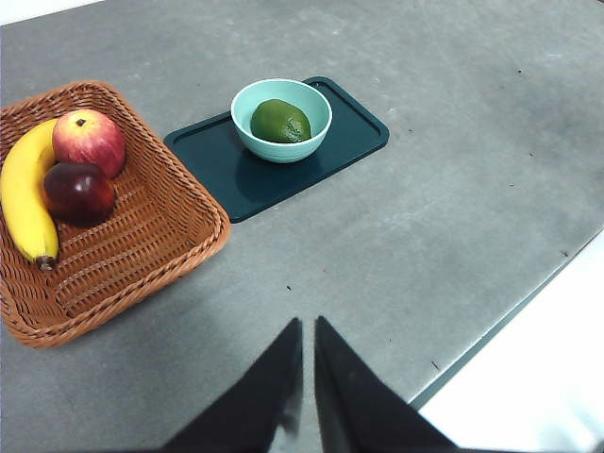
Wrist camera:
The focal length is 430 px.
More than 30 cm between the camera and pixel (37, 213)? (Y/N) Y
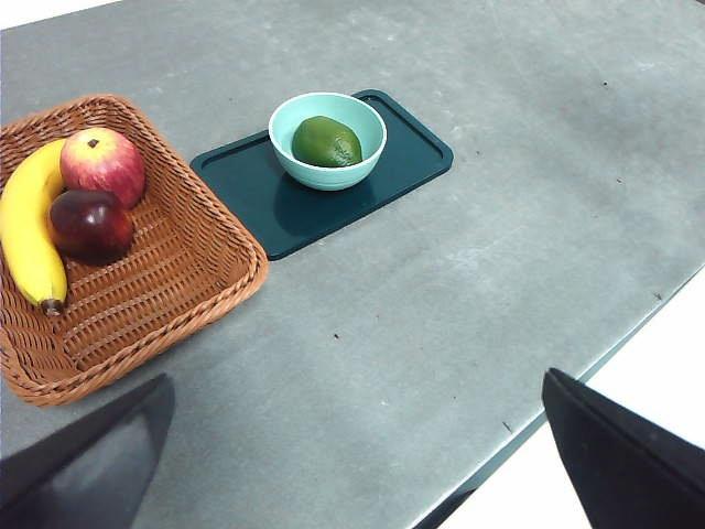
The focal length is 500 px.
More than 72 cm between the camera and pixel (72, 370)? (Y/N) N
